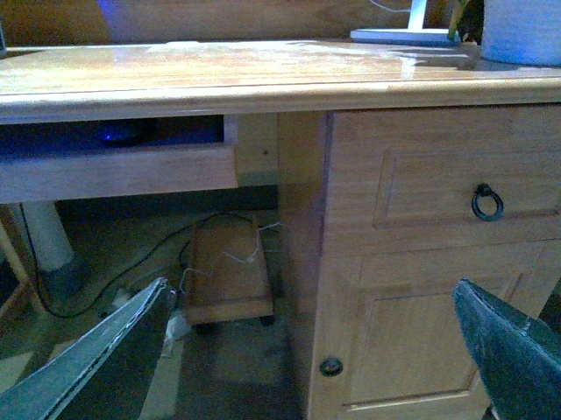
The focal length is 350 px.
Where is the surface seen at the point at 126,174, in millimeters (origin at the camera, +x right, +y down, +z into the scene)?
(-153, -39, 345)

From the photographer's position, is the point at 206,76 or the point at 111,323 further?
the point at 206,76

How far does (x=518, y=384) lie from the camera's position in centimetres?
7.7

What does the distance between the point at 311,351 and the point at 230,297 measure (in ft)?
1.314

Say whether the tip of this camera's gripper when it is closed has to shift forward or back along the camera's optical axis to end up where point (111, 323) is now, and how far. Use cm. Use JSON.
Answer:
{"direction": "back", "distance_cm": 2.2}

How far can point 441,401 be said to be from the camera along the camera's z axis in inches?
27.17

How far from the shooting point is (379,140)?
1.225 ft

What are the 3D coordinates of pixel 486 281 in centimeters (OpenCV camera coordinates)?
(31.2, 10.2, 52.7)

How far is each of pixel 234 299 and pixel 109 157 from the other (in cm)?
66.4

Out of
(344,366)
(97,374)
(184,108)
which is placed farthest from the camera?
(344,366)

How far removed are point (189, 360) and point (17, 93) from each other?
75.6 cm

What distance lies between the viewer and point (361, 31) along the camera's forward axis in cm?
67.5

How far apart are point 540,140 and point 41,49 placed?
0.814 meters

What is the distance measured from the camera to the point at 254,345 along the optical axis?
932mm

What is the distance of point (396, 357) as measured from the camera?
1.981ft

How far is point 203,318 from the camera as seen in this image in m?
0.924

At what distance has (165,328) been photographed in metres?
0.097

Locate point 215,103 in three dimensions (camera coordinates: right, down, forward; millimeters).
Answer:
(-60, -102, 321)

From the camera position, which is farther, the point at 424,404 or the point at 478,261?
the point at 424,404

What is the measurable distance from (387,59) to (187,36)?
505 millimetres

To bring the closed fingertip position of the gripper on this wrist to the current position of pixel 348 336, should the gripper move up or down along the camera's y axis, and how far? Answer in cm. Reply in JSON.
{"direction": "down", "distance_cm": 17.4}

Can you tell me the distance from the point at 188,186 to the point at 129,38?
1.941 ft

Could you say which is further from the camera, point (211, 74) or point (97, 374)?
point (211, 74)

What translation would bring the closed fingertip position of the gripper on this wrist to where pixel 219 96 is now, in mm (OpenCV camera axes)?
(-64, -130, 219)

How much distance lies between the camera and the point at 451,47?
0.575 m

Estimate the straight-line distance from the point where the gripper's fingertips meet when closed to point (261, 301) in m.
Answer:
0.855

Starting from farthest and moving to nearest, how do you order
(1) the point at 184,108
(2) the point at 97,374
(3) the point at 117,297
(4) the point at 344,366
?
(3) the point at 117,297 > (4) the point at 344,366 > (1) the point at 184,108 > (2) the point at 97,374
